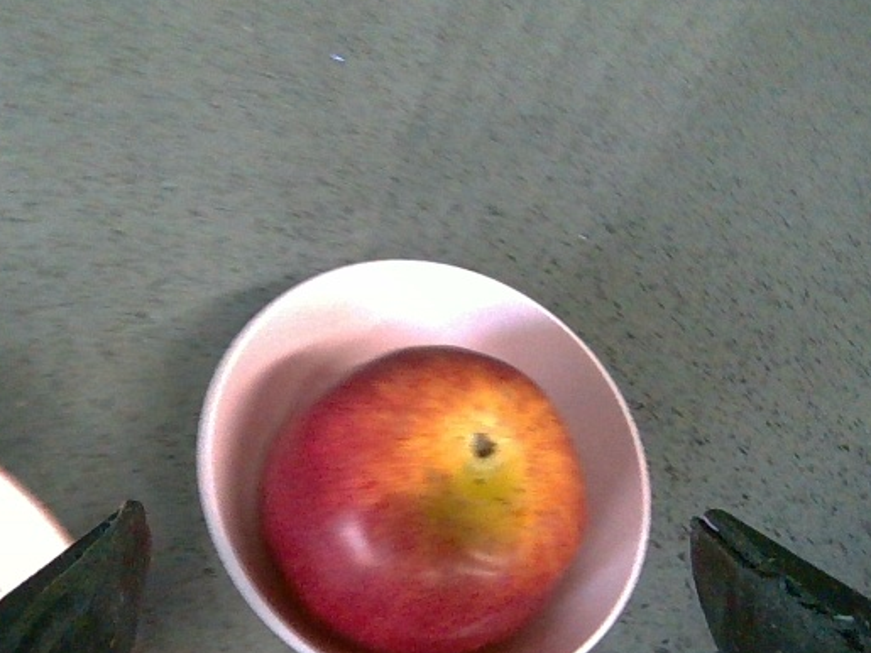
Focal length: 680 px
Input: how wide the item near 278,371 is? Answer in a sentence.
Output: The span of the item near 278,371 from edge to edge is 4.5 in.
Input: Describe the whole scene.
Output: A red and yellow apple sits inside a pale pinkish round container on a grey speckled surface. Dark gripper fingers show at the lower left and lower right edges, and part of a pale object is visible at the left edge.
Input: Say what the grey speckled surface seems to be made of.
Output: It looks like a hard, stone-like material, possibly laminate or stone.
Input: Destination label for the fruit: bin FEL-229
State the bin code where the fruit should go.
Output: The fruit should go in bin FEL-229.
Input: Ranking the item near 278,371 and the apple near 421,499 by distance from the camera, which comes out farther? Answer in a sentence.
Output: Between the apple near 421,499 and the item near 278,371, the one that lies farther from the camera is the item near 278,371.
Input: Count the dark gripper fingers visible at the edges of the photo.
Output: Two gripper fingers
